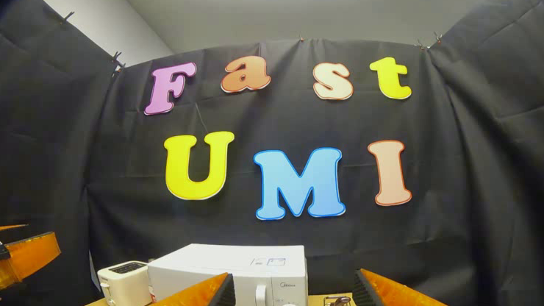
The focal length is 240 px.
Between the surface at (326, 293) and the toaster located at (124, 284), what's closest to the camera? the toaster located at (124, 284)
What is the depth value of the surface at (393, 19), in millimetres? 1800 millimetres
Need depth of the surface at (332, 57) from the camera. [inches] 41.8 inches
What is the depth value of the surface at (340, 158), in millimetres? 901 millimetres
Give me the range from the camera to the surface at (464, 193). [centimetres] 73.4 centimetres
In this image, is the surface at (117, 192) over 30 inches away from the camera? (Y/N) Y
